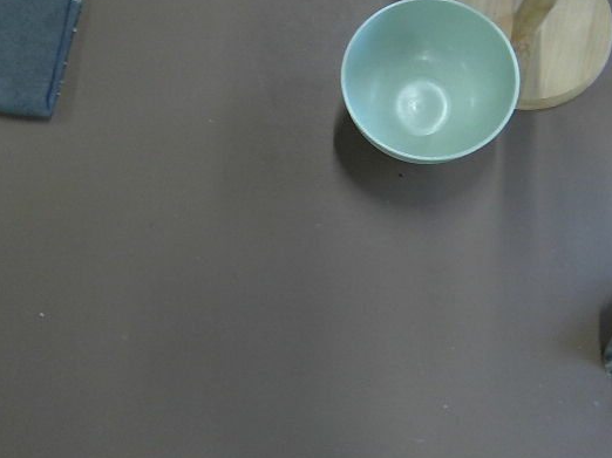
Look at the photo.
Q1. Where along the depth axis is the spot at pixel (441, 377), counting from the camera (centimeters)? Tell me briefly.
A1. 41.9 cm, roughly.

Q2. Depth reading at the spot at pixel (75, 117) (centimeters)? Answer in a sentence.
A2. That's 48.1 cm.

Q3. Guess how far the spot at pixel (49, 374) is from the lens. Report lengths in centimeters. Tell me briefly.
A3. Maybe 43.9 cm.

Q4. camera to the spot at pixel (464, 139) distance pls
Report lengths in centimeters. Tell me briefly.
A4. 42.8 cm or so.

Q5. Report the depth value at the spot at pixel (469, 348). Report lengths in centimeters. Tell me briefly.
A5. Roughly 42.1 cm.

